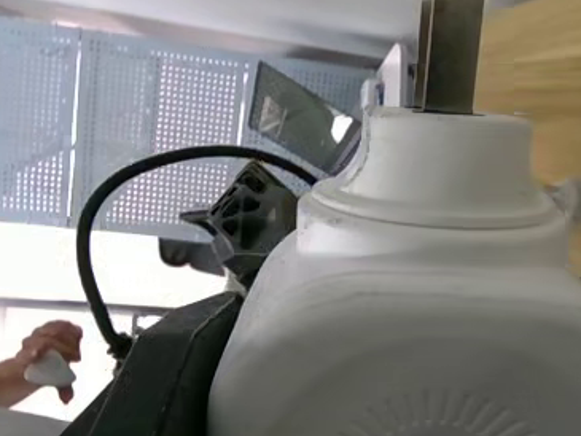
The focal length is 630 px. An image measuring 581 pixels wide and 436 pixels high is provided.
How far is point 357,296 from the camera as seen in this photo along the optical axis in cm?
6.8

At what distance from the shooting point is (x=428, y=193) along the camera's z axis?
74 millimetres

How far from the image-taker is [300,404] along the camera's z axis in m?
0.069

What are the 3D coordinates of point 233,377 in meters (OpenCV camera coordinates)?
(-0.006, 0.018, 0.070)

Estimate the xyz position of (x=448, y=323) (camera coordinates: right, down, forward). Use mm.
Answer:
(17, 12, 66)

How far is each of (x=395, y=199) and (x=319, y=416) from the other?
2.7cm

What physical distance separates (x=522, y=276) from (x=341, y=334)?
23 millimetres

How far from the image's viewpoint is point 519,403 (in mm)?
67

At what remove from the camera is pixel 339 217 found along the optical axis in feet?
0.251

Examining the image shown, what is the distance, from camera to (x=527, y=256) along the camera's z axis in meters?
0.073

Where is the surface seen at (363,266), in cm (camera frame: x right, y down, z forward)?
(0.9, 0.6, 7.2)

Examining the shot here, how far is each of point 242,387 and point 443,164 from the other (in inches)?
1.36

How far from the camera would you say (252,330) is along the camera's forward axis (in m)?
0.071

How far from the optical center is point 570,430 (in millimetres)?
67

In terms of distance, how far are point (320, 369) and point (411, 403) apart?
1.1 centimetres

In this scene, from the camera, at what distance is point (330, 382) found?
0.223 feet
